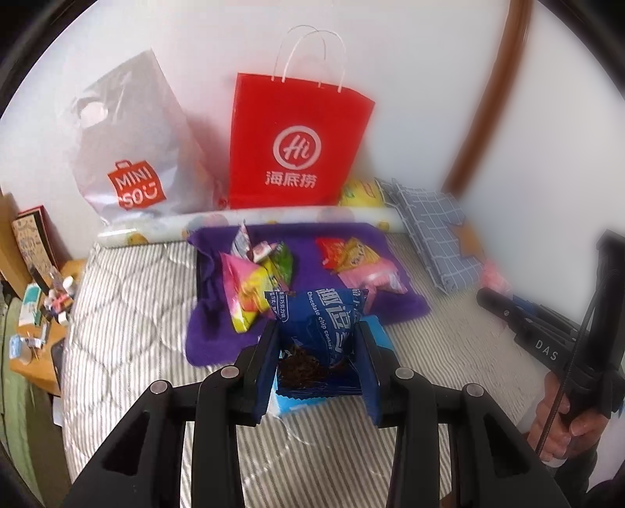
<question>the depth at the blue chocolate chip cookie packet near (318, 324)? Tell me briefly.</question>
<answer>The camera is 4.3 inches from the blue chocolate chip cookie packet near (318, 324).</answer>
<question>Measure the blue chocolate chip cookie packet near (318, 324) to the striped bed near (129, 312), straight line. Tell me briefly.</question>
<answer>Straight line: 12.6 inches.</answer>
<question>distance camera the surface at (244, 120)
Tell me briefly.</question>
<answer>12.4 inches, roughly.</answer>
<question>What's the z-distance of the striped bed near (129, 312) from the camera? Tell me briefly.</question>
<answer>Looks like 10.5 inches.</answer>
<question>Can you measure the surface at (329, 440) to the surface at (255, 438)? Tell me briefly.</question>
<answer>approx 3.4 inches</answer>
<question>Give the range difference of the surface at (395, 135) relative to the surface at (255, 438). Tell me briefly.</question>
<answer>My estimate is 13.0 inches.</answer>
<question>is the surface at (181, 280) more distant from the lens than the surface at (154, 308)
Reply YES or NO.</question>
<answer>YES</answer>
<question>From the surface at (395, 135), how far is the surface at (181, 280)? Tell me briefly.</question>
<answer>That's roughly 23.3 inches.</answer>
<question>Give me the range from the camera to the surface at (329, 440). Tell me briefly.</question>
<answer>9.0 inches or so.</answer>
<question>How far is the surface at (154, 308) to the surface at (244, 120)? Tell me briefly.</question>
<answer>I get 12.4 inches.</answer>
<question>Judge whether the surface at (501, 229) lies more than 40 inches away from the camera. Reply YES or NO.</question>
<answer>NO</answer>
